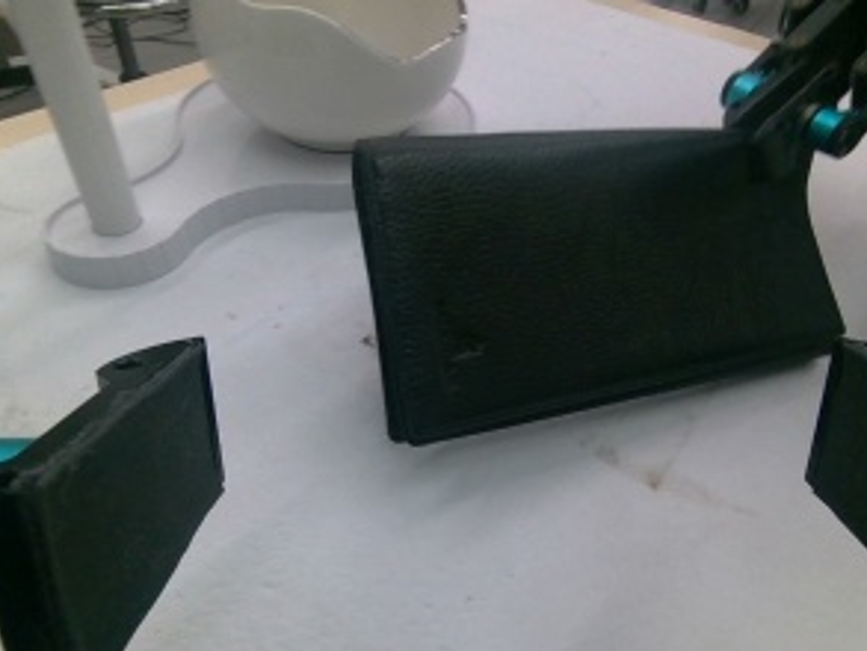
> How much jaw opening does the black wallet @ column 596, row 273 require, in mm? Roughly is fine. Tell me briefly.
Looks like 93 mm.
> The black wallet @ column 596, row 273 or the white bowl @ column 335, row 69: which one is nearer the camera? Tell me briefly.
The black wallet, it seems.
